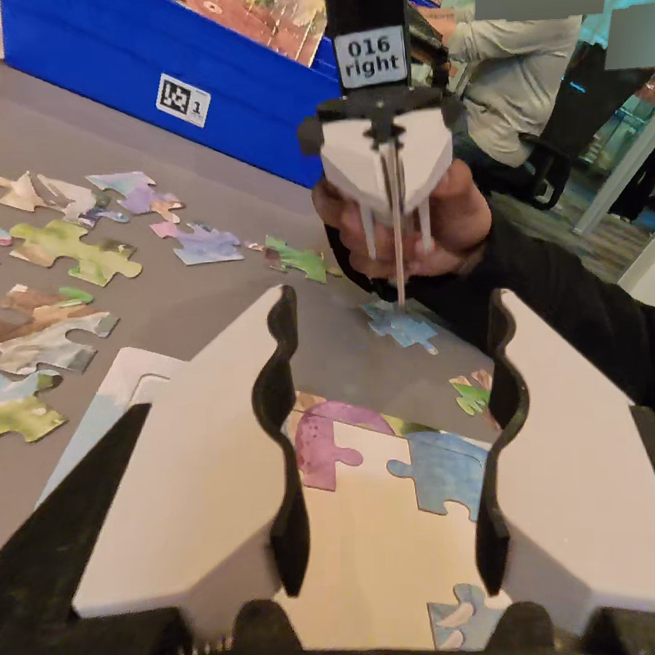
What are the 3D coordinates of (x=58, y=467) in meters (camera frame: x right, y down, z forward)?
(-0.097, 0.053, 0.207)

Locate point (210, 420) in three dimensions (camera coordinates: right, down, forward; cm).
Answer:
(-1.9, 1.6, 9.2)

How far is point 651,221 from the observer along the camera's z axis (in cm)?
437.2

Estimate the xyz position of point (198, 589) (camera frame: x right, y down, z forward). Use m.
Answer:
(-0.015, 0.032, 0.065)

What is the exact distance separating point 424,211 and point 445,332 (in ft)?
0.57

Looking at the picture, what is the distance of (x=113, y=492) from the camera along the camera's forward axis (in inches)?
3.15

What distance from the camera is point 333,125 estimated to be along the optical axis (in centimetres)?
27.1

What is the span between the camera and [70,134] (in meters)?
0.42

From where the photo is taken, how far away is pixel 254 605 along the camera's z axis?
6.1cm

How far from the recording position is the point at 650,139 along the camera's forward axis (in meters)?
3.43

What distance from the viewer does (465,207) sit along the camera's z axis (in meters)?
0.31

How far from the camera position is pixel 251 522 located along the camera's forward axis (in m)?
0.07

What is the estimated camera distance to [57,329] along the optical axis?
0.26 meters
